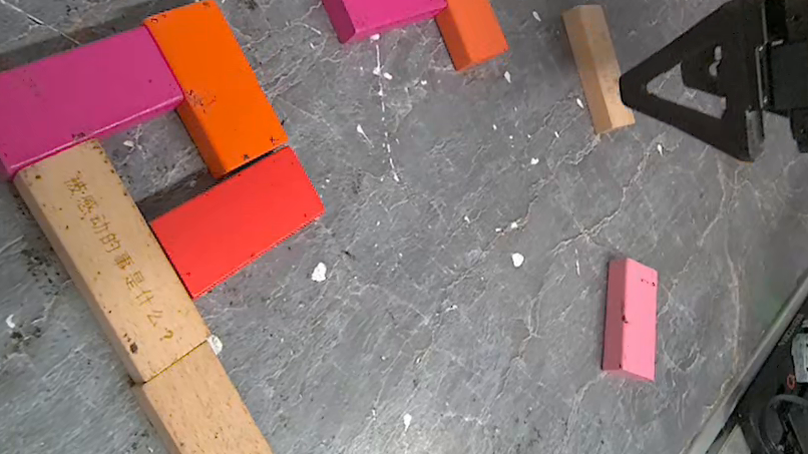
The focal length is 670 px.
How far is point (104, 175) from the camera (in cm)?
22.1
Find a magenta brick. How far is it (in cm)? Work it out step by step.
Pixel: (105, 86)
Opposite edges: (54, 55), (87, 137)
Size in pixels = √((87 - 54)² + (137 - 55)²) = 88 px
Real size ≈ 2.7 cm
Distance = focal length · real size / size in pixels = 670 · 2.7 / 88 = 20.6 cm
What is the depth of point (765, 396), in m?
0.452
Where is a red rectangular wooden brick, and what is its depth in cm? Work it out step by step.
Pixel: (259, 203)
Opposite edges: (171, 261), (308, 179)
Size in pixels = √((308 - 171)² + (261 - 179)²) = 160 px
Real size ≈ 5.6 cm
Distance = focal length · real size / size in pixels = 670 · 5.6 / 160 = 23.4 cm
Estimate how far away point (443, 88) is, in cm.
34.0
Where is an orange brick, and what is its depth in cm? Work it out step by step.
Pixel: (226, 107)
Opposite edges: (183, 99), (249, 64)
Size in pixels = √((249 - 183)² + (99 - 64)²) = 75 px
Real size ≈ 2.7 cm
Distance = focal length · real size / size in pixels = 670 · 2.7 / 75 = 24.1 cm
